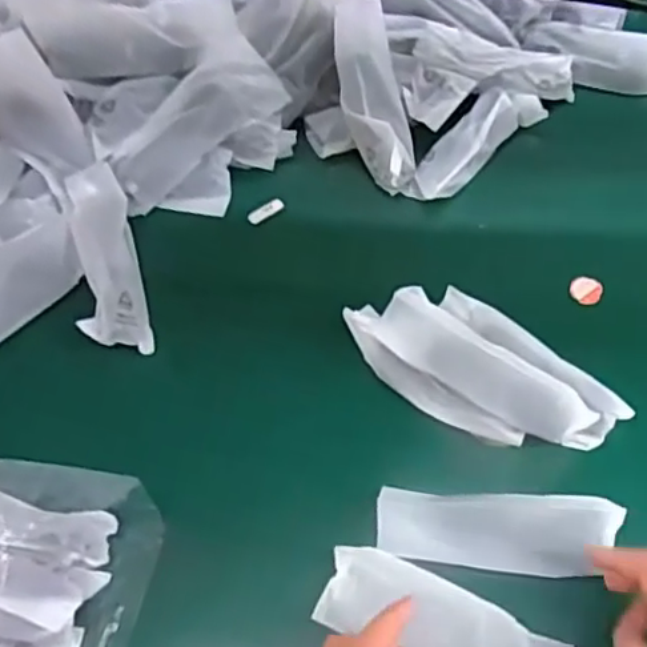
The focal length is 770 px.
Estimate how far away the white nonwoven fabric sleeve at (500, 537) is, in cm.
48.7
